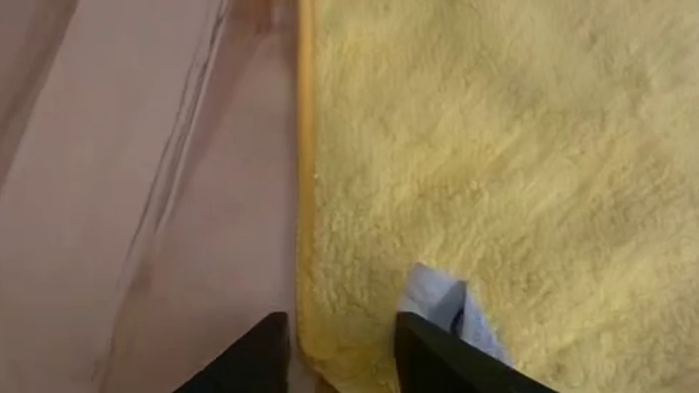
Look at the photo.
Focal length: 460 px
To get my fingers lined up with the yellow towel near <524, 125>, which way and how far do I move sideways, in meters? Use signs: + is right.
0.05
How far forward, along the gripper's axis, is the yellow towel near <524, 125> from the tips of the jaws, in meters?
0.04
